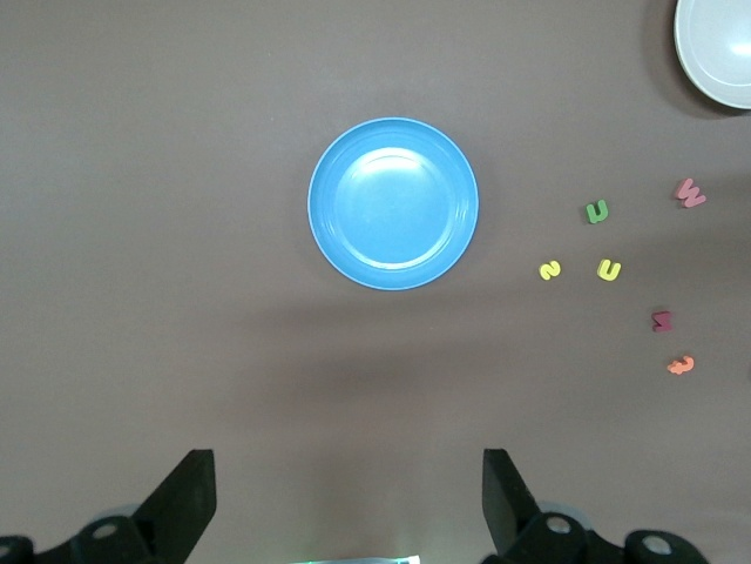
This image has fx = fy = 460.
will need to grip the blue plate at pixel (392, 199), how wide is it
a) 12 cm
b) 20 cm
b)
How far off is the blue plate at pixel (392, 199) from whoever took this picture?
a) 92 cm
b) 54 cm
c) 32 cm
b)
